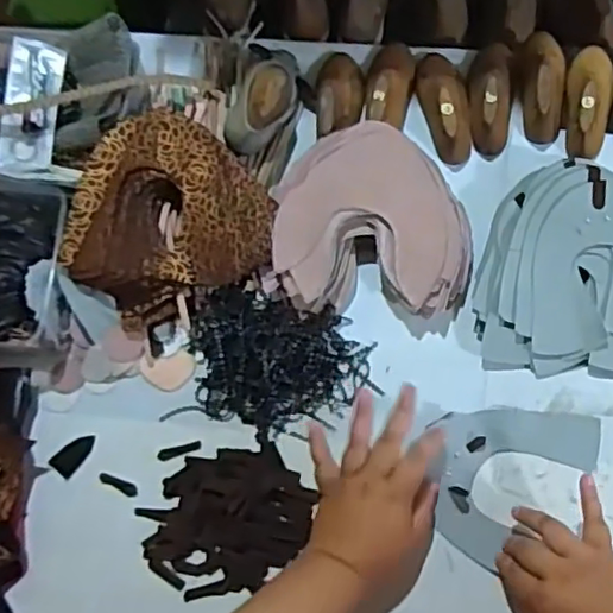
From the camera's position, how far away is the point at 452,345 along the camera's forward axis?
0.67 m

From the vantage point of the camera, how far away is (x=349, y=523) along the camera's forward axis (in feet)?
1.77

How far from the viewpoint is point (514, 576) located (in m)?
0.53

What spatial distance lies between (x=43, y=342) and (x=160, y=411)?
124 mm

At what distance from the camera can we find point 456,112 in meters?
0.73

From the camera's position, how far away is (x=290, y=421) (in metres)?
0.68

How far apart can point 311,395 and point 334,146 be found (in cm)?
25.3

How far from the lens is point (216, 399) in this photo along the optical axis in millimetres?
702

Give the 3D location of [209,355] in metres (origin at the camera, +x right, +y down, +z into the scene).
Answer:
(-0.085, 0.051, 0.710)

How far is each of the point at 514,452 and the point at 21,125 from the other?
2.011ft

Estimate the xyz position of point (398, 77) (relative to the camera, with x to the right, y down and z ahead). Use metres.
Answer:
(0.108, -0.246, 0.761)

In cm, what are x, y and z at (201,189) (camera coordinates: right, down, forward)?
(-9.0, -10.9, 70.4)

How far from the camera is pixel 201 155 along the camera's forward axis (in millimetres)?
714

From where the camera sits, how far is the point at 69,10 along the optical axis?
1208 millimetres

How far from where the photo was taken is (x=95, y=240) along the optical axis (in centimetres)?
70.8
